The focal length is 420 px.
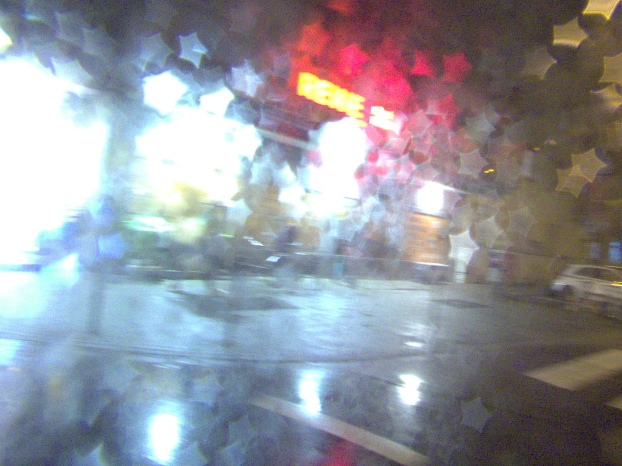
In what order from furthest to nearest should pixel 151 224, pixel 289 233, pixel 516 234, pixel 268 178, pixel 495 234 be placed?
pixel 516 234, pixel 495 234, pixel 268 178, pixel 289 233, pixel 151 224

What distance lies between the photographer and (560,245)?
23.4 meters

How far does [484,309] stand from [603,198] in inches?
153

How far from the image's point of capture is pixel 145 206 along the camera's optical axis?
29.1 ft

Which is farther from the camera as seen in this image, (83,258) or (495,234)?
(495,234)

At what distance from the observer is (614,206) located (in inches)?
1148

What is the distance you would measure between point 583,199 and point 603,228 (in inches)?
762

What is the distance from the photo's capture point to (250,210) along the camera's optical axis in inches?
422

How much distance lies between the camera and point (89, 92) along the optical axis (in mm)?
8846

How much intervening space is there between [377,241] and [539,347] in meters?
7.01

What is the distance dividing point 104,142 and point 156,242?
7.11ft

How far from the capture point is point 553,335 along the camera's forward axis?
840 centimetres

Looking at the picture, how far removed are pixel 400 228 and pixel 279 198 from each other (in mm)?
5061

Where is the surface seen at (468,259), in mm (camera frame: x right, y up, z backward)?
(6422, -1020, -16597)

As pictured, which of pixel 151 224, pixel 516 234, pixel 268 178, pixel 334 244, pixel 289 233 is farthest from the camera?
pixel 516 234

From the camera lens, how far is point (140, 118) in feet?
29.4

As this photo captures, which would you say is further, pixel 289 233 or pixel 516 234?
pixel 516 234

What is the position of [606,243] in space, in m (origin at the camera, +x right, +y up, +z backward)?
(21.31, -0.74, -28.64)

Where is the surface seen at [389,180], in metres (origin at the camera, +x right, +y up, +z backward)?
(2.63, 1.68, -13.76)

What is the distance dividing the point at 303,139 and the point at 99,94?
4142 millimetres

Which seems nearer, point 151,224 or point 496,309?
point 151,224

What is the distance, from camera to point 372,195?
1330cm

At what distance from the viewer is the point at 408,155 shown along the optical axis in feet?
42.8
